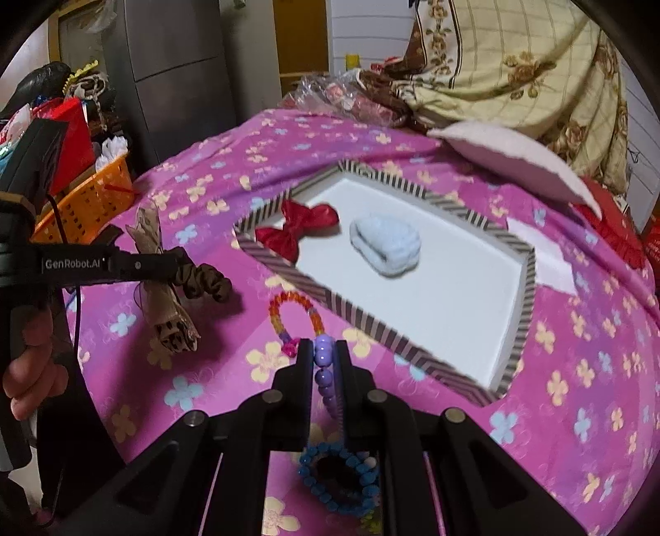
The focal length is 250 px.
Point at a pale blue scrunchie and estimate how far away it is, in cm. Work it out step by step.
Pixel: (386, 240)
Edges: (366, 261), (405, 222)
Span in pixels = sqrt((405 - 366)^2 + (261 - 222)^2) = 55 px
True span ≈ 6.1 cm
Depth = focal length * true span / span in pixels = 250 * 6.1 / 55 = 27.7 cm
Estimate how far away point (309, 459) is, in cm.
15.6
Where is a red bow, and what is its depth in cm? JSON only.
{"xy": [301, 218], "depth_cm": 30.9}
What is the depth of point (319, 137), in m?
0.573
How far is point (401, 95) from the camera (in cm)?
66.5
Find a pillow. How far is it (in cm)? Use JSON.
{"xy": [500, 149], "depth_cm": 33.7}
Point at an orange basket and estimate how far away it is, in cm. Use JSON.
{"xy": [111, 185], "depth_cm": 35.5}
